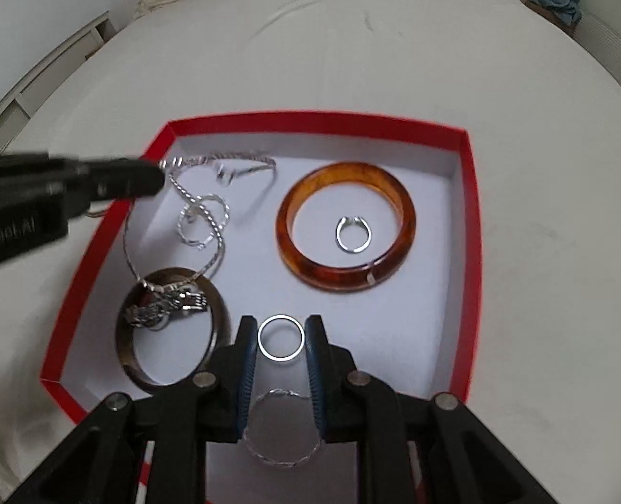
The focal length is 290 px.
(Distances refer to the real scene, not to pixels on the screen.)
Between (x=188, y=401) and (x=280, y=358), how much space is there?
0.070m

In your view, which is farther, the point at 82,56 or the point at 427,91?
the point at 82,56

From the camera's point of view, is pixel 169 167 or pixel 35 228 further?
pixel 169 167

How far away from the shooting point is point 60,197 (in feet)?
0.217

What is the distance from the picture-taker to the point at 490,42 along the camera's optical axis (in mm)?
276

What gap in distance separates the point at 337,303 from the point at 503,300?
3.59 inches

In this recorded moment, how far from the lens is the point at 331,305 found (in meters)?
0.142

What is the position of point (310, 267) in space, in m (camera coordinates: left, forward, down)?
(0.000, 0.143, 0.008)

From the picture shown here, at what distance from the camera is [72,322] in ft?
0.427

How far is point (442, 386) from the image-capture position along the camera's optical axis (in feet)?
0.342

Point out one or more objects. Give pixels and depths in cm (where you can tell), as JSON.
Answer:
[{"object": "thin twisted silver hoop", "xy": [283, 426]}, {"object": "box", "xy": [314, 118], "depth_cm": 15.6}, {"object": "small open silver ring", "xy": [353, 234]}, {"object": "dark bangle", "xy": [172, 327]}, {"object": "plain silver ring", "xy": [281, 317]}]

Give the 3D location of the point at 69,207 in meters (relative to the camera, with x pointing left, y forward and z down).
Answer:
(0.079, 0.071, -0.015)

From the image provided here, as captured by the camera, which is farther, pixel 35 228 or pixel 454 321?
pixel 454 321

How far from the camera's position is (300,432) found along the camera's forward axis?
115mm

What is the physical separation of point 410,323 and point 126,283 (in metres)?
0.172

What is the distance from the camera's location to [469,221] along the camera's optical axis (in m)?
0.122

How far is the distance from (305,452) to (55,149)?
1.690ft

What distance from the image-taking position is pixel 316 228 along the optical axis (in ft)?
0.528
